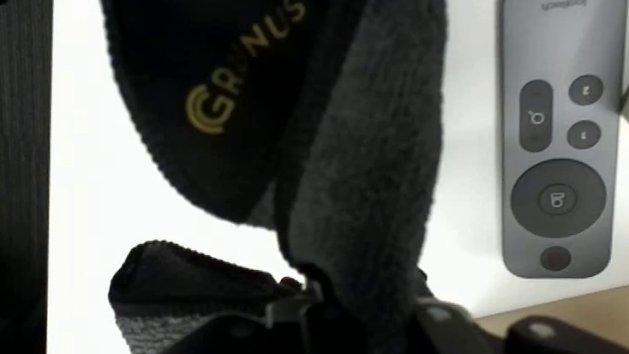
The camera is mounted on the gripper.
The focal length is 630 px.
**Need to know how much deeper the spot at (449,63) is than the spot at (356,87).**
~185mm

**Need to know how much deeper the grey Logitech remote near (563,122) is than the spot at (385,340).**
~169mm

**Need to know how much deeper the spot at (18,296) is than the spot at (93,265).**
~1028mm

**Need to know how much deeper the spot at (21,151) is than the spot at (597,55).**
~978mm

